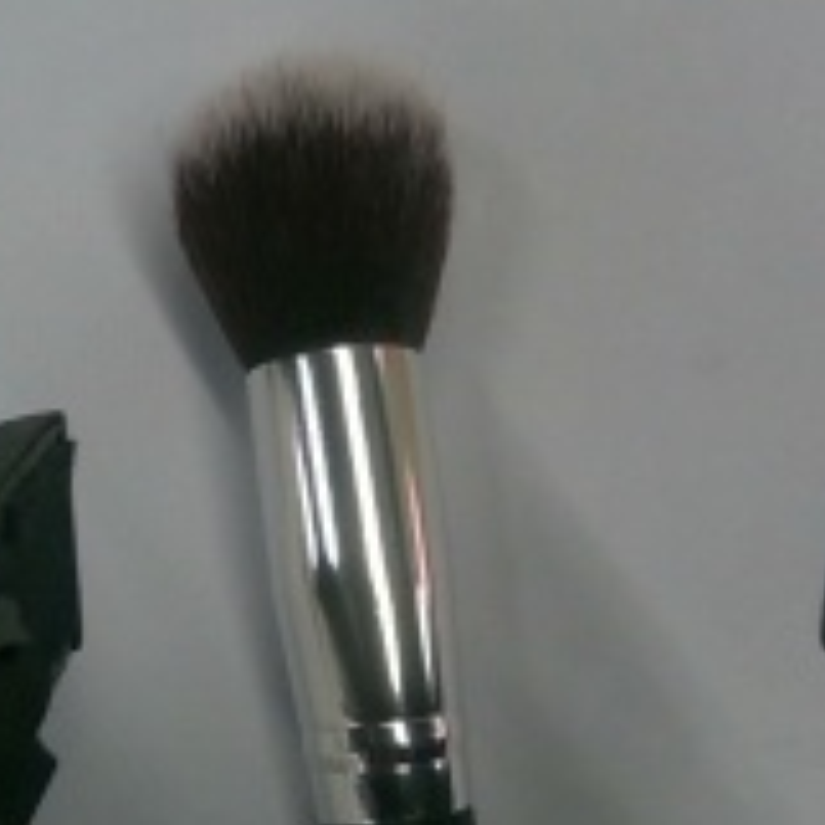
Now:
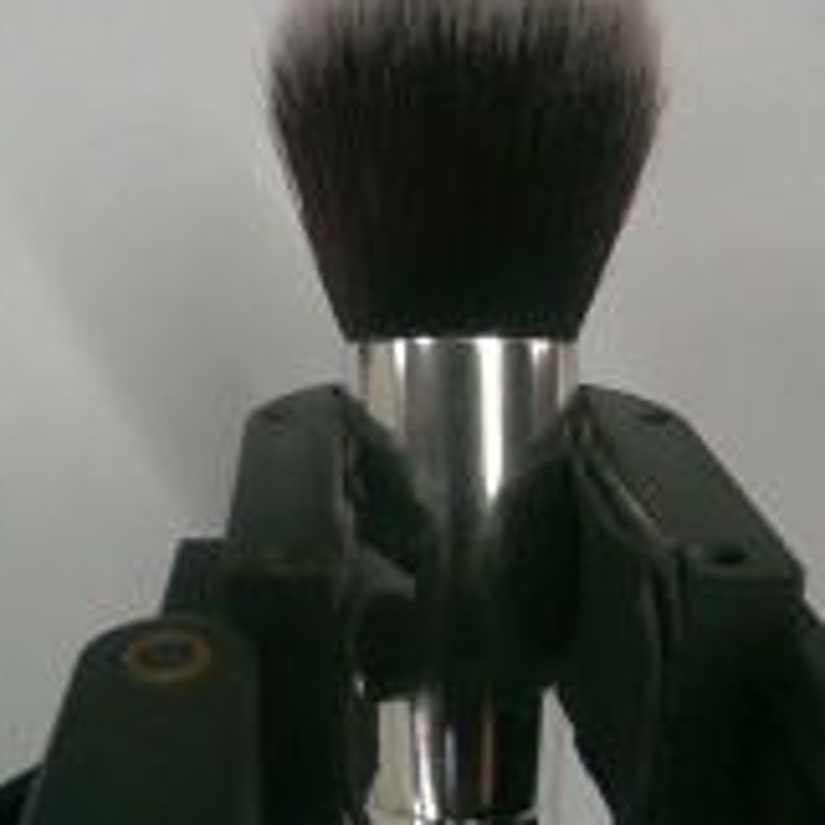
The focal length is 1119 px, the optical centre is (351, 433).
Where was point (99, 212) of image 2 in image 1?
[8, 3]
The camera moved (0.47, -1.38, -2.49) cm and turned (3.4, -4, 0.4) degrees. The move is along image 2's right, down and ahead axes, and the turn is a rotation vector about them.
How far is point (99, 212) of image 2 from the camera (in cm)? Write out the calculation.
Same point in image 1: (8, 3)
Lens distortion: small
Corrected for the turn = (8, 3) rotated by (-3.4, 4, -0.4) degrees = (95, 87)
Disparity in y = 87 - 212 = -125 px
Pixels from centre = 87 - 433 = -346 px
Depth = (focal length × move down - pixels from centre × move ahead) / disparity = (1119 × (-1.38) - (-346) × (-2.49)) / (-125) = (-1544.22 - 861.54) / (-125) = -2405.76 / (-125) = 19.2 cm
